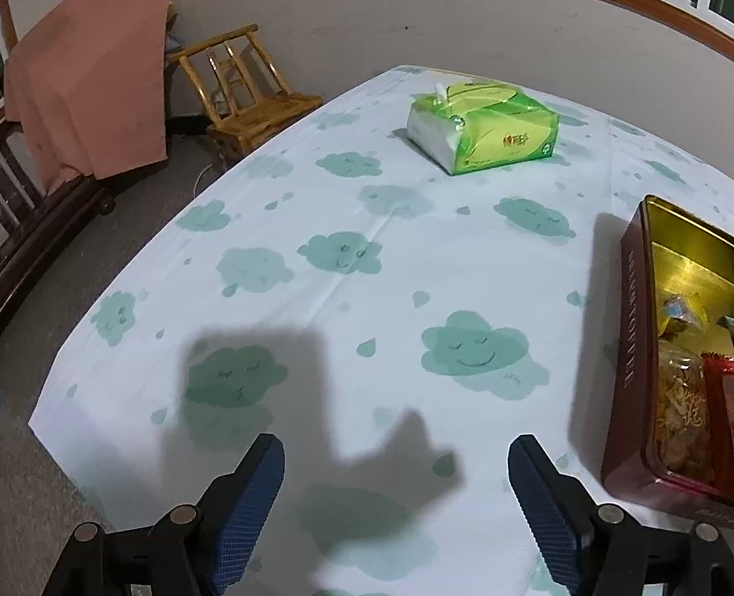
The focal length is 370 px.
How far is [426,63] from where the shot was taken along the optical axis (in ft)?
3.643

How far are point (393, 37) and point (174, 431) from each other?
1.376 metres

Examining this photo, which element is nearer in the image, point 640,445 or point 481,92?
point 640,445

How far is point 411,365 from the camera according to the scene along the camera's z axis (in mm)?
211

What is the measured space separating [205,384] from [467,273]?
0.190 meters

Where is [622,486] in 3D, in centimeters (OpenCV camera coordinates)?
(13.0, 9.3, 13.6)

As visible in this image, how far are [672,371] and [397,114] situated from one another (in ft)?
1.351

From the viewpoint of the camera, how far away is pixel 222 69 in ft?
3.994

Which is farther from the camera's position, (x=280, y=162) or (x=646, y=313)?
(x=280, y=162)

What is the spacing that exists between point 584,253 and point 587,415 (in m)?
0.139

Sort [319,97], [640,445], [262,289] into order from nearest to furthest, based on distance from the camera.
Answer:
[640,445]
[262,289]
[319,97]

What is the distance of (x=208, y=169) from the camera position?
1.653 meters

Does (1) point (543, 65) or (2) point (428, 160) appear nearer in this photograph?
(2) point (428, 160)

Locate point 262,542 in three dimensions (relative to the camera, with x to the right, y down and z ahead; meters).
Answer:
(-0.057, 0.122, 0.153)

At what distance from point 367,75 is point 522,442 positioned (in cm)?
147.2

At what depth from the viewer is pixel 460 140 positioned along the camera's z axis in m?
0.305

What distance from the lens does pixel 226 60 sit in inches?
47.79

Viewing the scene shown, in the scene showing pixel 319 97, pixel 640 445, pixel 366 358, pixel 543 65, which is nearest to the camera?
pixel 640 445

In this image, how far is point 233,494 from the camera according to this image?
7.6 cm

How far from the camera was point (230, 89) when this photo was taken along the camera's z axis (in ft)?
4.077

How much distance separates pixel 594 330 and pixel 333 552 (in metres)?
0.210

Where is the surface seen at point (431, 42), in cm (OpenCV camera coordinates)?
(19.7, -89.4, 104.3)

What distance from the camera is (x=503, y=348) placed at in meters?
0.212
